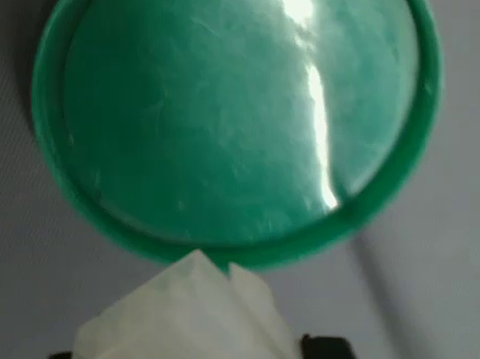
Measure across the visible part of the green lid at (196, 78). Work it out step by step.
Real span ≈ 8.8 cm
Edge pixels: (34, 73), (440, 86)
Span in the image = √((440 − 34)² + (86 − 73)²) = 406 px
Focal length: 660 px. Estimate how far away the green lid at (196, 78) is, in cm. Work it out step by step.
Distance from the camera = focal length × real span ÷ span in the image = 660 × 8.8 ÷ 406 = 14.3 cm
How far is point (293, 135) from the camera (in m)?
0.150
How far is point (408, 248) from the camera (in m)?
0.170
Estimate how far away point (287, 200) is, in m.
0.158
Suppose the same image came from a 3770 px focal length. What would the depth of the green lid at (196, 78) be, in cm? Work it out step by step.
Distance from the camera = focal length × real span ÷ span in the image = 3770 × 8.8 ÷ 406 = 81.7 cm
